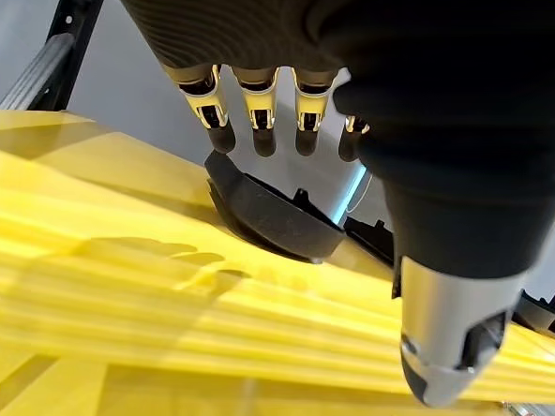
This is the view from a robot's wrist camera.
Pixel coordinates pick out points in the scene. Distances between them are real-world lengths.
- Estimate the distance that separates the spot at pixel column 173, row 68 and the spot at pixel column 51, row 328.
- 4.4 inches
- What is the distance between the spot at pixel column 26, row 345 and the spot at pixel column 408, row 294, measured point to point?
- 5.7 inches
- Where along the depth axis is the spot at pixel column 51, row 328, counting from the camera?
- 4.6 inches
